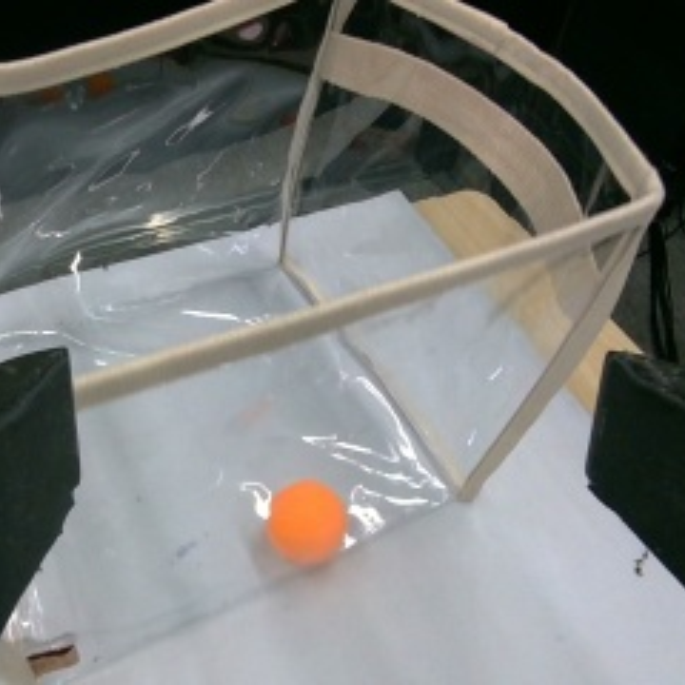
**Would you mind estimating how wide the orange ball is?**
4.0 centimeters

